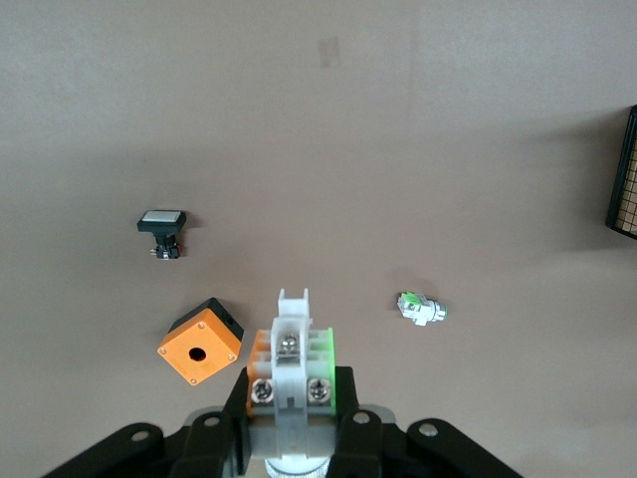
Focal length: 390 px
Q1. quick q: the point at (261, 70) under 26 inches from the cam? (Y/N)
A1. Y

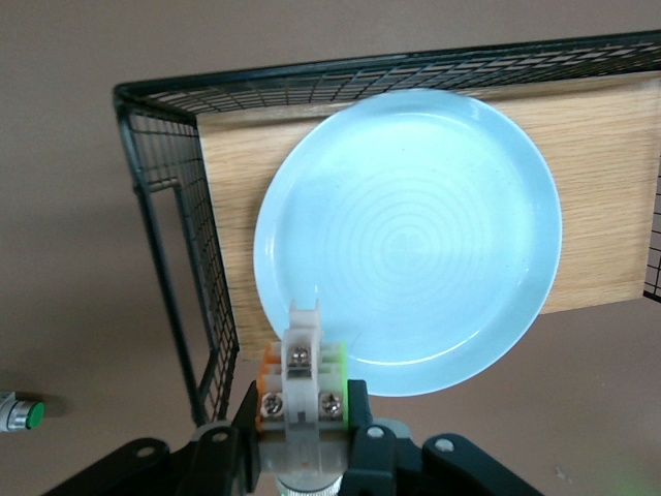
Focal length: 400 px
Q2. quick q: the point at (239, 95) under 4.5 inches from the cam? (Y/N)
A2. N

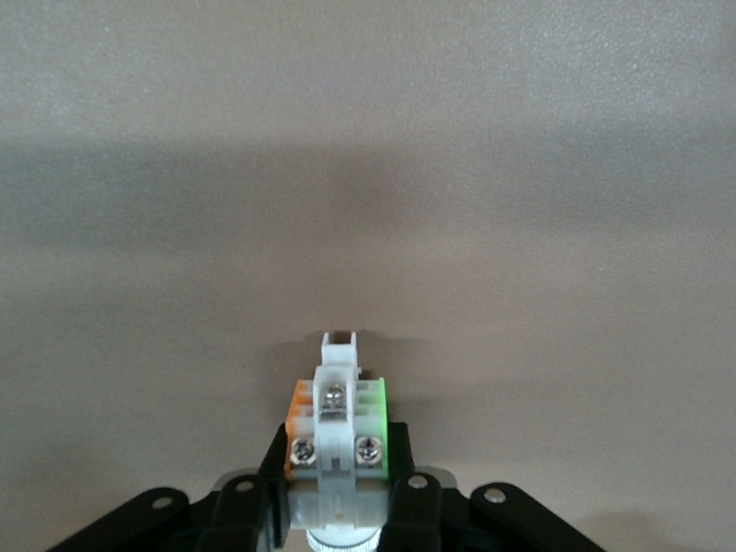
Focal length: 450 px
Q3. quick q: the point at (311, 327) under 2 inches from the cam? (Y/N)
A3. N

